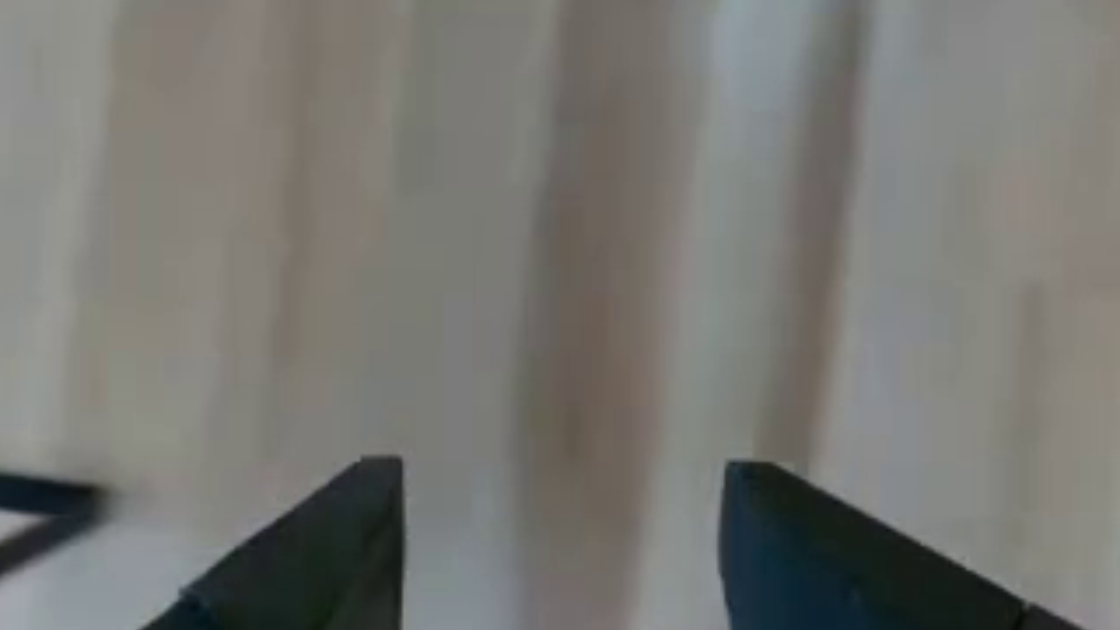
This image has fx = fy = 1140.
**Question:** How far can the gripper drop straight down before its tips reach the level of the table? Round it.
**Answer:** The tips are 22 centimetres up.

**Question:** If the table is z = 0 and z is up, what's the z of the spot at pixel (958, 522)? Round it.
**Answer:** It's 0 centimetres up.

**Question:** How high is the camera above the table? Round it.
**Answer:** The camera is at 33 centimetres.

